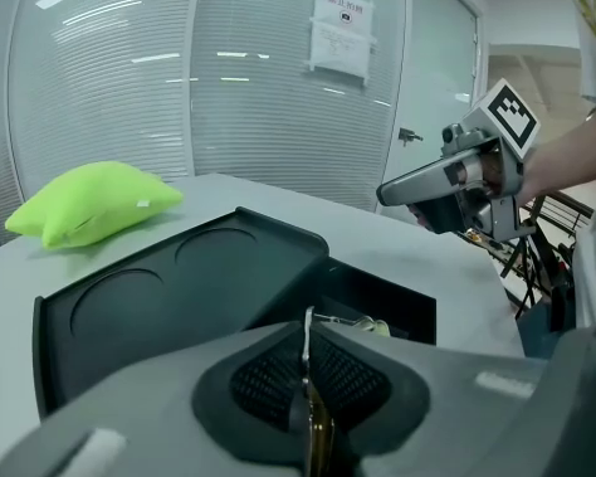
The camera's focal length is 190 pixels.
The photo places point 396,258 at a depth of thirty centimetres.
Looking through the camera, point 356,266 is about twenty-eight centimetres away.
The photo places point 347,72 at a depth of seventy-one centimetres.
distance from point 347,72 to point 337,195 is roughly sixty-six centimetres
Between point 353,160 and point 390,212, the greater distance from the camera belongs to point 390,212.
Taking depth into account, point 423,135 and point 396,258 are one hundred twenty-two centimetres apart.
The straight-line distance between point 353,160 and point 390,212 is forty-seven centimetres.
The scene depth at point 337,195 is one hundred seven centimetres.
